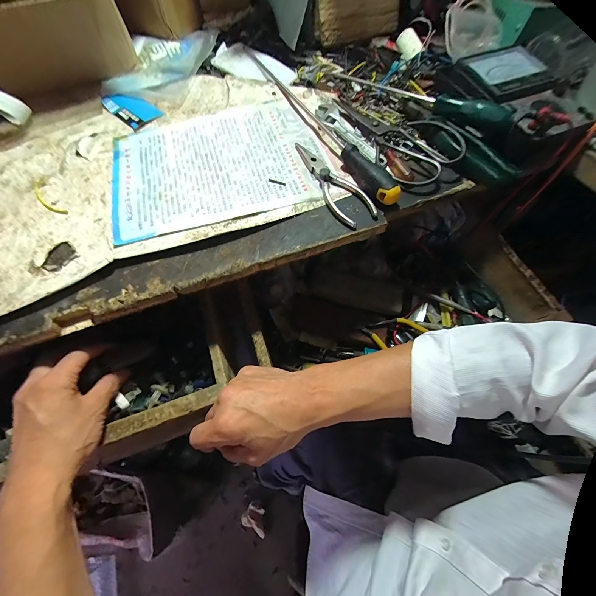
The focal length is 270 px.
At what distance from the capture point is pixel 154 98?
16.49 inches

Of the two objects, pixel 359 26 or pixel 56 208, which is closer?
pixel 56 208

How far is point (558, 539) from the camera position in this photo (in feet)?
0.780

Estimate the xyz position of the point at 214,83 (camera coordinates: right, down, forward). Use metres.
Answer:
(-0.130, -0.335, 0.426)

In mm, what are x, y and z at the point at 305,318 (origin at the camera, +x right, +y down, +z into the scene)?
(12, 33, 436)

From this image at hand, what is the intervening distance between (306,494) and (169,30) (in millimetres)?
840

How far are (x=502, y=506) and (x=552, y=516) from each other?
0.166 feet

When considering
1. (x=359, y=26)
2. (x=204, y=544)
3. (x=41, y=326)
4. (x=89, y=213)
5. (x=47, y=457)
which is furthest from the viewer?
(x=204, y=544)

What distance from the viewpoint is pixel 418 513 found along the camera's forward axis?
1.253 ft

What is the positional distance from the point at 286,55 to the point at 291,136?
8.13 inches

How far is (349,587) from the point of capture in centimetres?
38.0

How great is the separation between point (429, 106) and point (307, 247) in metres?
0.286

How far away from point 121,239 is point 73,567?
0.959 ft

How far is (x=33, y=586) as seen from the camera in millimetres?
188

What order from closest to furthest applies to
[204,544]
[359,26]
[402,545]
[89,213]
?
1. [89,213]
2. [402,545]
3. [359,26]
4. [204,544]

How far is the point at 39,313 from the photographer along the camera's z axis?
269 millimetres

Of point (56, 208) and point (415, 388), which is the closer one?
point (415, 388)

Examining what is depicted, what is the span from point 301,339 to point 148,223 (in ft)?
0.855

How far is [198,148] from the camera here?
1.220 ft

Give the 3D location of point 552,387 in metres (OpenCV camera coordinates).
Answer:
(0.216, 0.076, 0.231)

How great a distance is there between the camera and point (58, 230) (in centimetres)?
31.5

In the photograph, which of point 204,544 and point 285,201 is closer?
point 285,201

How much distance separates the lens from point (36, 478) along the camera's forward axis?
0.219 meters
